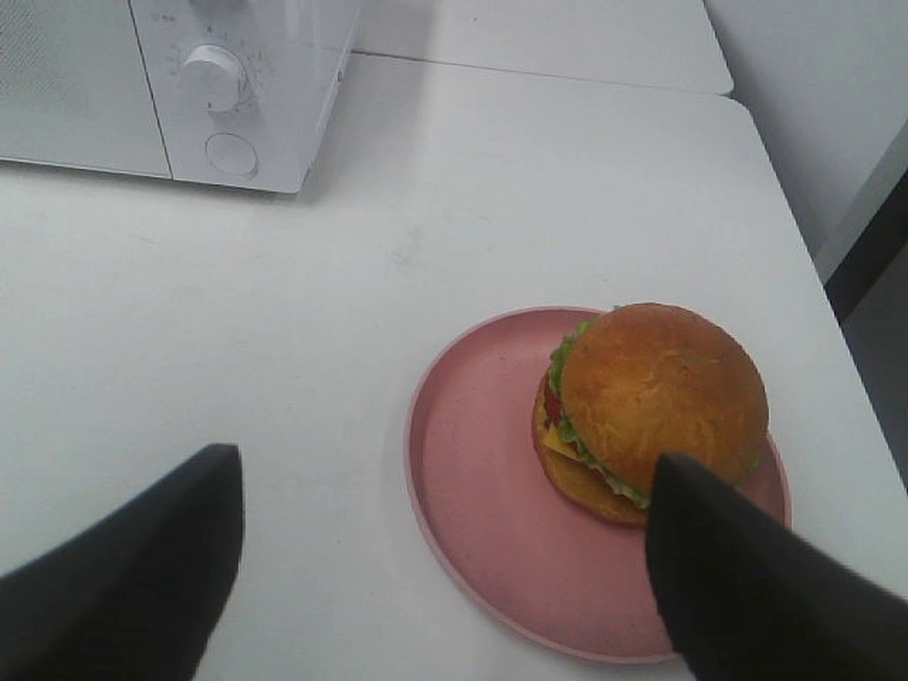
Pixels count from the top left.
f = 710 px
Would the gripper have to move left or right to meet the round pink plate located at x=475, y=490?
right
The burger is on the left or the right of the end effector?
right
